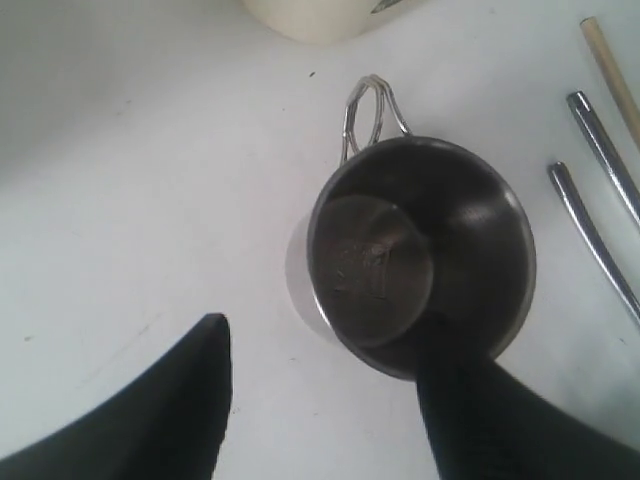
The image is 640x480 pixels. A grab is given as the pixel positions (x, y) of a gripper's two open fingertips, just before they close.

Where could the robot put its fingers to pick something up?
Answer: [[400, 227], [406, 110]]

